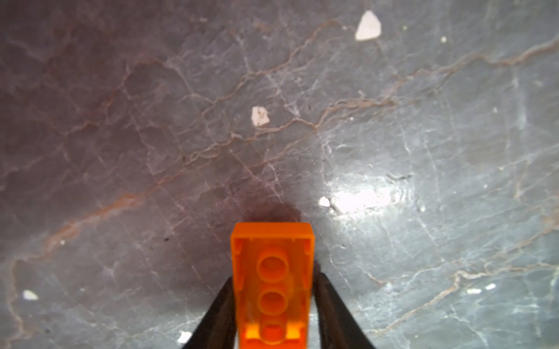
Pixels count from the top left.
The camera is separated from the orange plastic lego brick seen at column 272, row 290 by 0.08 meters.
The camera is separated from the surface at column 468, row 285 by 0.10 meters.
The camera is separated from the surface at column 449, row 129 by 0.08 meters.
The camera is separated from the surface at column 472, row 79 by 0.07 meters.
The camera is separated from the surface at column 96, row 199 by 0.09 meters.
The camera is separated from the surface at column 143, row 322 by 0.10 meters.
